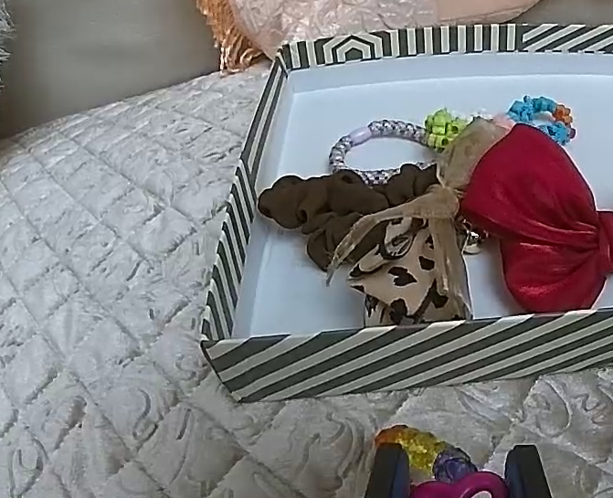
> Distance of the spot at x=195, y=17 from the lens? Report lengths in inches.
17.4
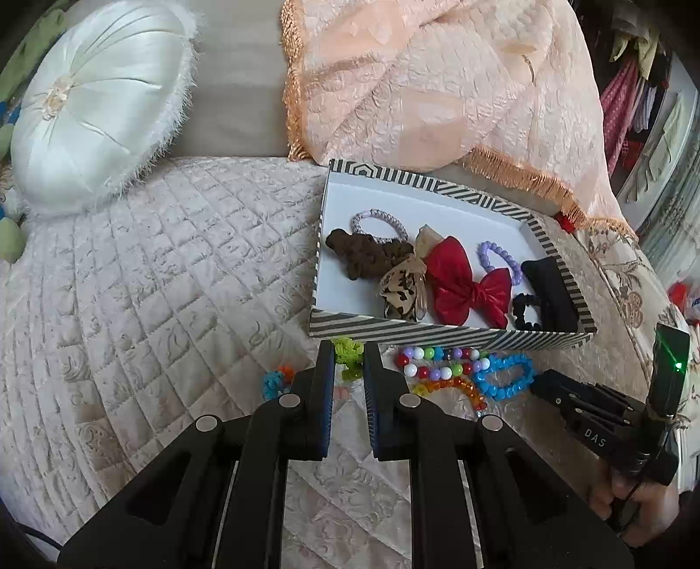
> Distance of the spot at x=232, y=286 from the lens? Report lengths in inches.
8.4
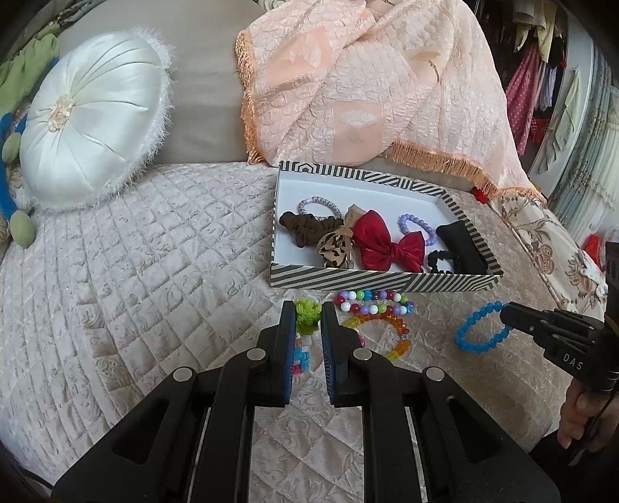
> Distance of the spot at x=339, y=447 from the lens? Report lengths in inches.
5.4
